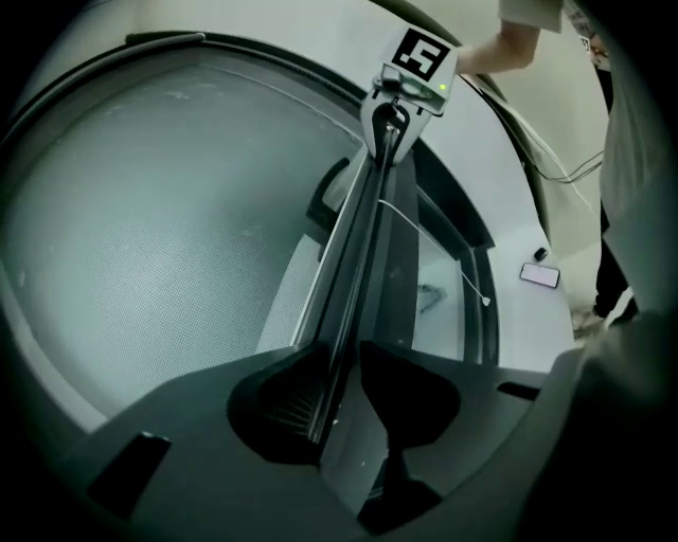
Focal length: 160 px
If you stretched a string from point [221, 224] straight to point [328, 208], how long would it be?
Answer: About 0.135 metres
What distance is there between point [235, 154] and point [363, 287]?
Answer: About 0.276 metres
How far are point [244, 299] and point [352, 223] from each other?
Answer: About 0.138 metres
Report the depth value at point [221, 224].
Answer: About 0.163 metres
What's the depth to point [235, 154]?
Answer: About 0.193 metres
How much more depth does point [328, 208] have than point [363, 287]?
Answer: About 0.077 metres
